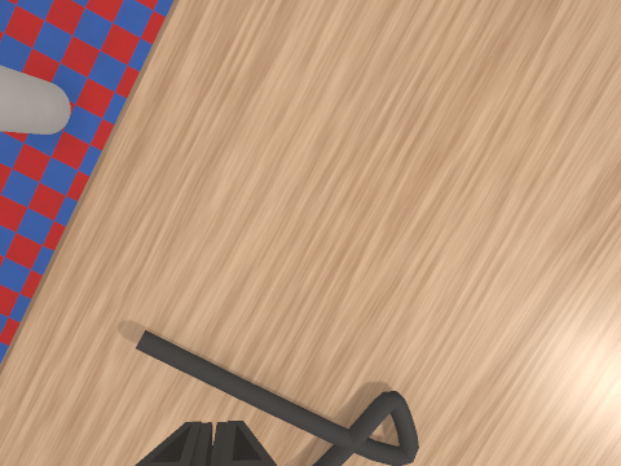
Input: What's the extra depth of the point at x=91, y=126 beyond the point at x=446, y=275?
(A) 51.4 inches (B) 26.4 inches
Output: B
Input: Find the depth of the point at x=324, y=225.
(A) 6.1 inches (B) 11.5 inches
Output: A
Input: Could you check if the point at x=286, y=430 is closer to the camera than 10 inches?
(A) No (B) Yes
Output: B
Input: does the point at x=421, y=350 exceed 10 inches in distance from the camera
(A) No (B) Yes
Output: A
